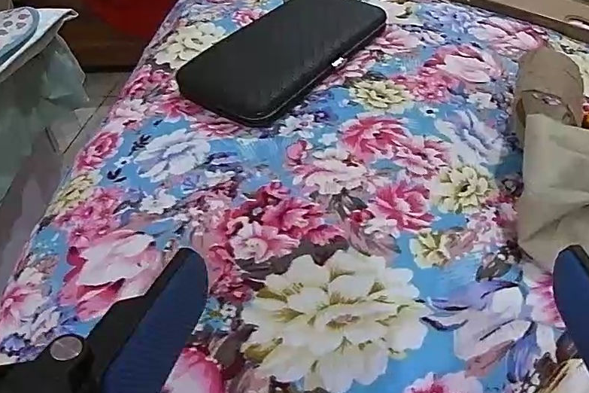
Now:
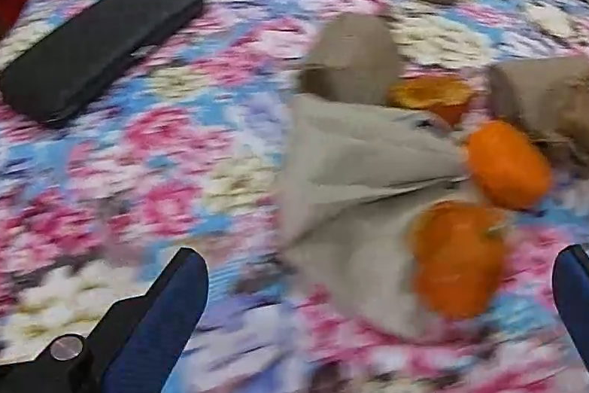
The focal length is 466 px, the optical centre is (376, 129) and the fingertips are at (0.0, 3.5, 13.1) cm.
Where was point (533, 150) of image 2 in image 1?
out of view
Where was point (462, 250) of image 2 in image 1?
out of view
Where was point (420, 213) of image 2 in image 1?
out of view
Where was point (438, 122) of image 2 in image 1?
out of view
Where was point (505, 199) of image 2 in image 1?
out of view
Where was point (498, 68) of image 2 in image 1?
out of view
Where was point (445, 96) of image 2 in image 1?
out of view
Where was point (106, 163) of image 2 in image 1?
[328, 163]
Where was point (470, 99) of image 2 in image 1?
out of view
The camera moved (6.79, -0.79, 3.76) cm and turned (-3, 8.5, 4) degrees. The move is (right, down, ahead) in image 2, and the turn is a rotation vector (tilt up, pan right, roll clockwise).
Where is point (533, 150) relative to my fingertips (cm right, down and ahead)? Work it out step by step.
Match in image 1: out of view, so can't triangulate
Depth by eye ≈ 18.7 cm
Right of the camera ≈ 6.6 cm
Down from the camera ≈ 0.9 cm
From the fingertips = (right, down, depth) - fingertips = (6.6, 0.9, 18.7) - (0.0, 3.5, 13.1) = (6.6, -2.6, 5.6) cm
Would the fingertips close on that exact spot? no
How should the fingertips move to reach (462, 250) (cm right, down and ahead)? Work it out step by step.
Match in image 1: out of view, so can't triangulate
Depth by eye ≈ 14.1 cm
Right of the camera ≈ 2.7 cm
Down from the camera ≈ 3.8 cm
From the fingertips = (right, down, depth) - fingertips = (2.7, 3.8, 14.1) - (0.0, 3.5, 13.1) = (2.7, 0.3, 1.0) cm
Would the fingertips close on that exact spot? maybe
